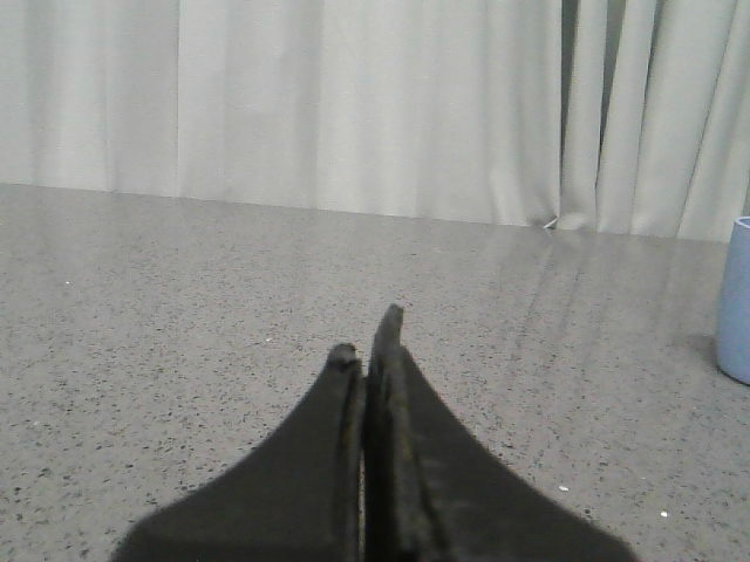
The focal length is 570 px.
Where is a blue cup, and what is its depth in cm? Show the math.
Location: (733, 330)
Edges: (733, 230), (733, 377)
Size in the image = 377 − 230 = 147 px
Real size ≈ 10.1 cm
Distance = focal length × real size ÷ size in the image = 570 × 10.1 ÷ 147 = 39.2 cm
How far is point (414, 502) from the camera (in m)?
0.068
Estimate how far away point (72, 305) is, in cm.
41.7
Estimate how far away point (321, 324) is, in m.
0.423
